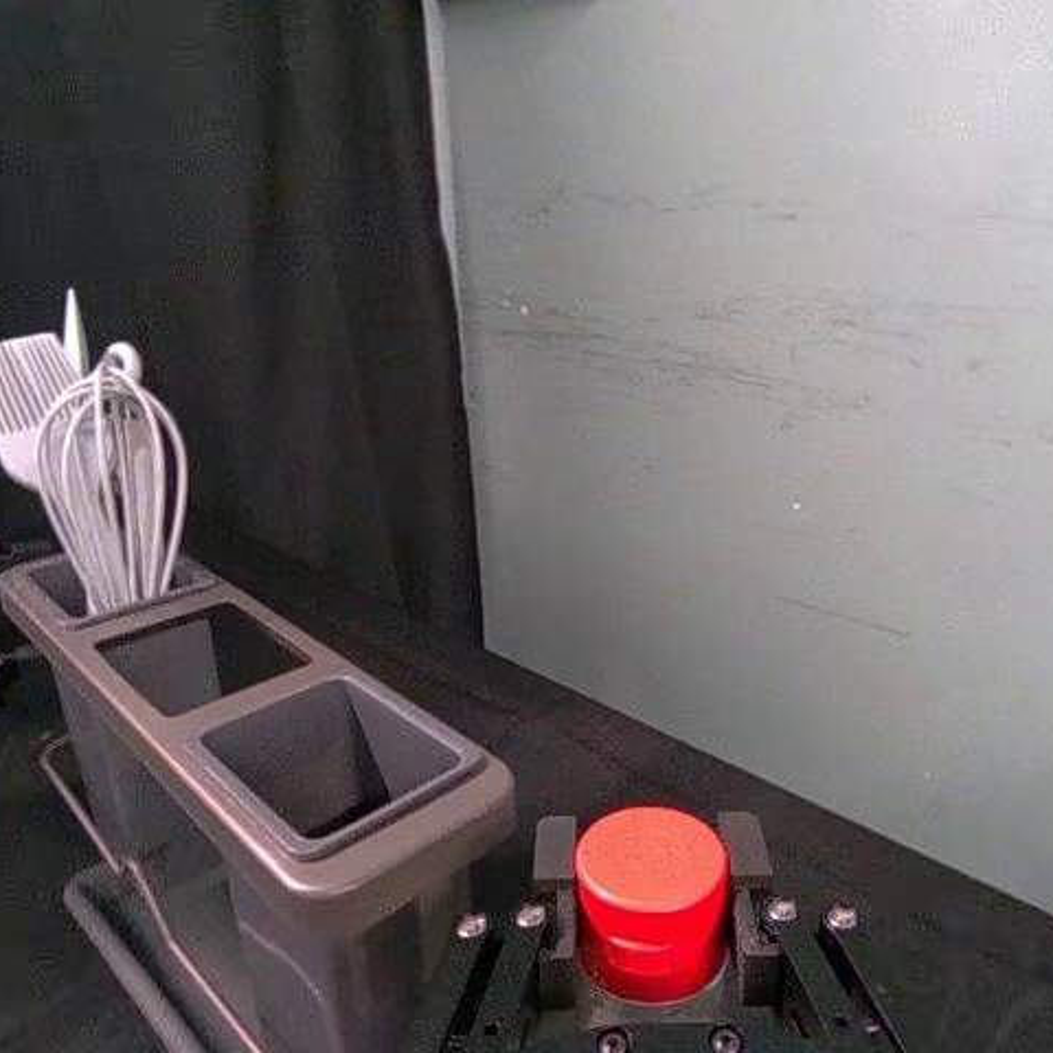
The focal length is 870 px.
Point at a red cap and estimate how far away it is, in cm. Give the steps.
Position in the image: (654, 876)
Opposite edges: (652, 806), (652, 1001)
Size in the image = 1001 − 806 = 195 px
Physical size ≈ 2.8 cm
Depth = focal length × physical size / size in the image = 870 × 2.8 / 195 = 12.5 cm
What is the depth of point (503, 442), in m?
0.957
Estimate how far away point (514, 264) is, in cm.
87.0
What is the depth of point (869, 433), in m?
0.677
